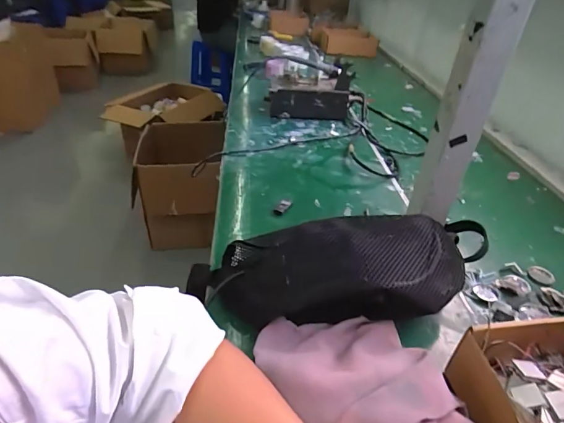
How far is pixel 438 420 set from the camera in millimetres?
294

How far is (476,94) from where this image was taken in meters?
0.403

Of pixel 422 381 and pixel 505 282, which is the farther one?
pixel 505 282

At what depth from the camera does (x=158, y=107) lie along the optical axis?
2526mm

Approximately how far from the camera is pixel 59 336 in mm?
229

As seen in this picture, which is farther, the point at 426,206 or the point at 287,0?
the point at 287,0

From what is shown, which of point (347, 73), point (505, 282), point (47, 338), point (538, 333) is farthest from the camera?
point (347, 73)

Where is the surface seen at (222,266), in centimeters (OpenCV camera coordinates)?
(-7.0, 6.5, 44.7)

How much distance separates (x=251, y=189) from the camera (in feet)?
2.057

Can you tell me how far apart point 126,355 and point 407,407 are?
0.211 m

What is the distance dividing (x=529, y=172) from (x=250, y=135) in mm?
576

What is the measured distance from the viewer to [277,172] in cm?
67.5

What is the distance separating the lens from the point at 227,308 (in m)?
0.396

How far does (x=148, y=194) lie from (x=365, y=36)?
41.90 inches

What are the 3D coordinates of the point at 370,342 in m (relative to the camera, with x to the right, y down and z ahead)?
(0.085, 0.127, 0.368)

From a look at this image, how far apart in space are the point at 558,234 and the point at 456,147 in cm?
30.6

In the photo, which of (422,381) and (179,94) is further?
(179,94)

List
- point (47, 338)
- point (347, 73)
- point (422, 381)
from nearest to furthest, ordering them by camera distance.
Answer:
point (47, 338) < point (422, 381) < point (347, 73)

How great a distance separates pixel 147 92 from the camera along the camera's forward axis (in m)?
2.571

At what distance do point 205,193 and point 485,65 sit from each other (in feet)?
3.811

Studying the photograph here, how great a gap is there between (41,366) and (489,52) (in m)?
0.456

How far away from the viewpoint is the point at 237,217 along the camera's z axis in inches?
21.70

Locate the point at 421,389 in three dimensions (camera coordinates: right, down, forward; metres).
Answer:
(0.110, 0.141, 0.300)
